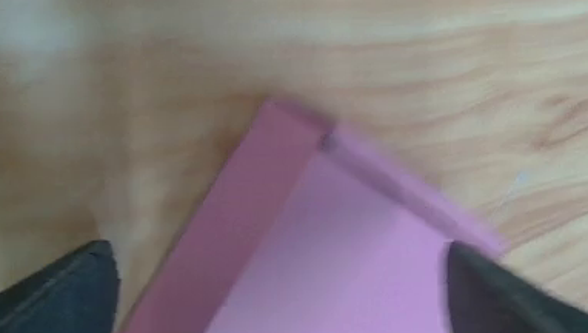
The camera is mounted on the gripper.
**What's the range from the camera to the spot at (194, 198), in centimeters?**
roughly 16.0 centimeters

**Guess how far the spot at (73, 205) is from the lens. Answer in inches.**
roughly 5.6 inches

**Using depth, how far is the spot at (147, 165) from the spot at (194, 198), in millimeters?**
roughly 16 millimeters

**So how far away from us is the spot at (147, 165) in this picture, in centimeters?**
roughly 15.0 centimeters

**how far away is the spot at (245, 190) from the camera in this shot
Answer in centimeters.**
roughly 15.5 centimeters

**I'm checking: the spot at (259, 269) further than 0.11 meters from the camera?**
yes

